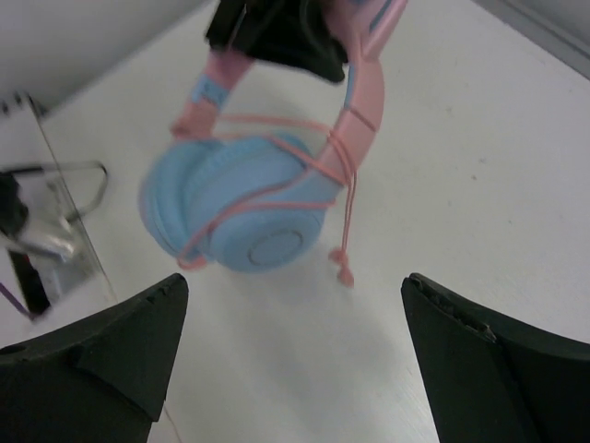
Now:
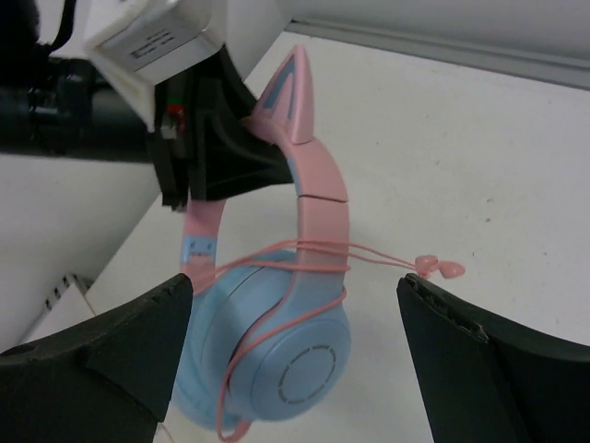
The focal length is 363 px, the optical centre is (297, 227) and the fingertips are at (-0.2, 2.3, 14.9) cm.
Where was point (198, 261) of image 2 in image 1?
[205, 107]
